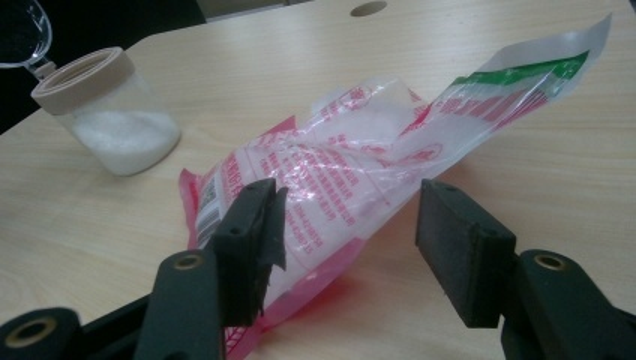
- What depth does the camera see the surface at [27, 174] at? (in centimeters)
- 38.3 cm
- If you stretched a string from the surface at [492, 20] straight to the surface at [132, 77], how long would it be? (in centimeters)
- 33.9 cm
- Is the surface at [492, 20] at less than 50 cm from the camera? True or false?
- True
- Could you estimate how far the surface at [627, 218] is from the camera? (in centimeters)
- 15.1 cm
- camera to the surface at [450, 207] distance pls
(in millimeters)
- 81 mm
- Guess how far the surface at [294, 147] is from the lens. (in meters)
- 0.159 m
